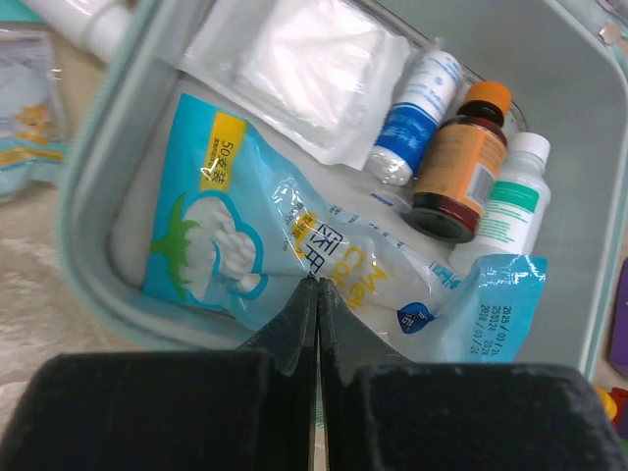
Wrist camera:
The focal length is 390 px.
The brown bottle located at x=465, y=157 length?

Best guess, 10.5 cm.

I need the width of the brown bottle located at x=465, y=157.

Something like 4.2 cm.

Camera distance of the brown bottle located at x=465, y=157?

Roughly 21.9 cm.

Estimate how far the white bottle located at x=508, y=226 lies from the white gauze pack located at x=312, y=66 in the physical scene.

Approximately 14.7 cm.

